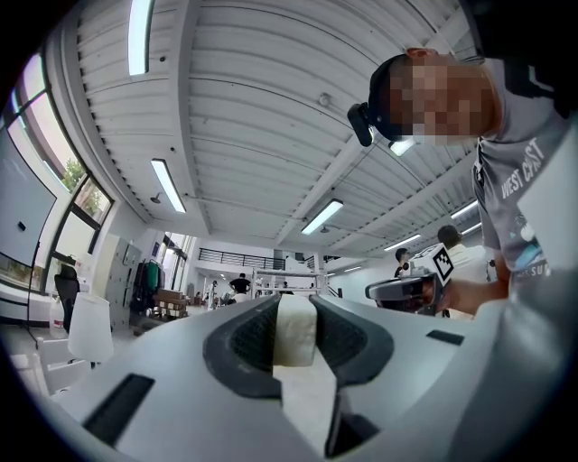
Going by depth from the camera, is the point at x=316, y=124 the nearer one relative to the point at x=289, y=199? Return a boolean. true
Going by depth from the camera, is the point at x=215, y=200 the nearer one relative to the point at x=191, y=146? Return a boolean. false
Going by depth from the camera, is the point at x=382, y=173 the nearer one relative to the point at x=312, y=105? Return a boolean. false
distance from camera to the point at x=387, y=235? Reply in plain English. The depth is 3.82 m.
Find the distance between the point at x=387, y=235 and the point at x=191, y=146. Reply in plain English. Straight line: 5.16 m.
Please compute the straight-line distance between the point at x=382, y=173 and the point at x=215, y=200. Reply in plain English. About 2.92 m.
Report the point-to-point distance between the point at x=316, y=124 and the point at x=312, y=105. Reply in plain English. My estimate is 0.23 m.
